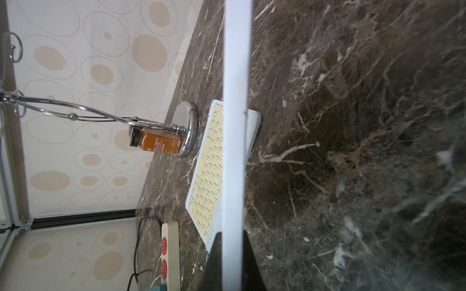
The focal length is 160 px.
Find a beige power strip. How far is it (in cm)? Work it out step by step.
Location: (170, 228)
Edge pixels: (161, 256), (179, 256)
Span in the image = 179 - 161 = 18 px
True span ≈ 4.5 cm
Depth = focal length × true span / span in the image = 160 × 4.5 / 18 = 40.0 cm
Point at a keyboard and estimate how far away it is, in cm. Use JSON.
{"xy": [203, 205], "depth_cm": 32.8}
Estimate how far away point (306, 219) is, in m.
0.171
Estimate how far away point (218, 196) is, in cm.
29.0
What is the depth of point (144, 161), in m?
0.756
